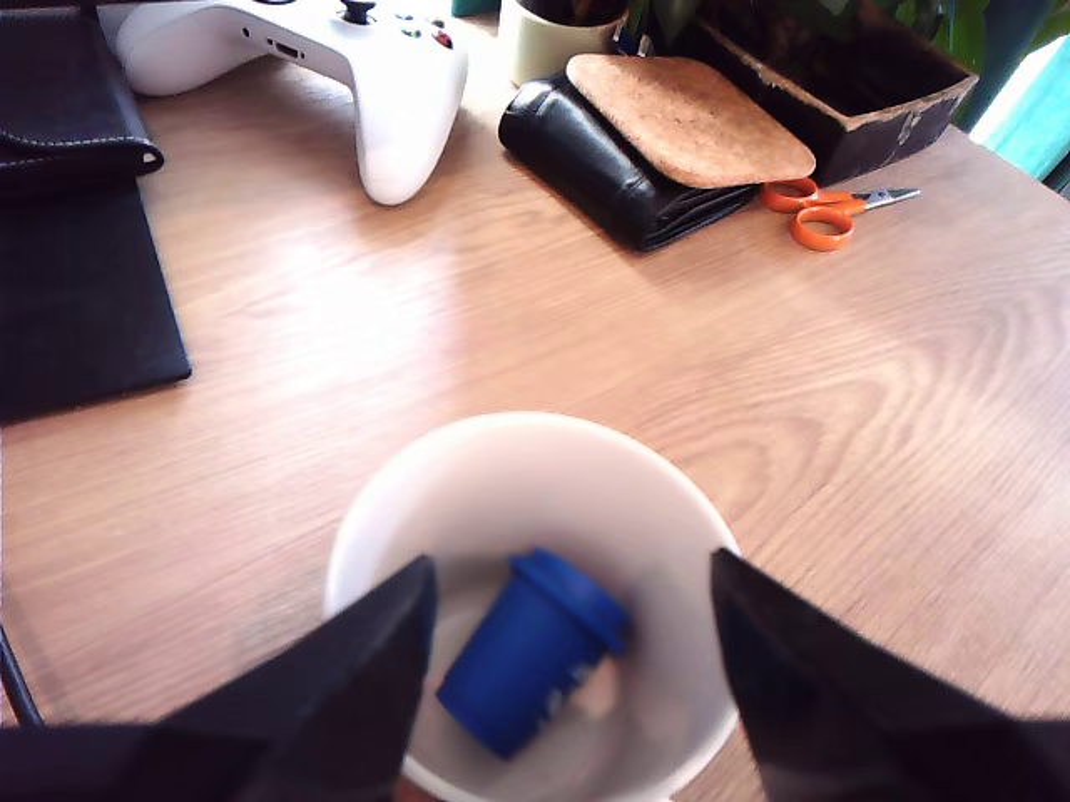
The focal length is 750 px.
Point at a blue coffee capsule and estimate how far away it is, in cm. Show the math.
Pixel: (532, 652)
Endpoints: (455, 718), (593, 580)
Apparent size = √((593 - 455)² + (718 - 580)²) = 195 px
Actual size ≈ 4.4 cm
Depth = focal length × actual size / apparent size = 750 × 4.4 / 195 = 16.9 cm
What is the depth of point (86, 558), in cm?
21.5
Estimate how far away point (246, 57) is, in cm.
36.6
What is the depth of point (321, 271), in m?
0.305
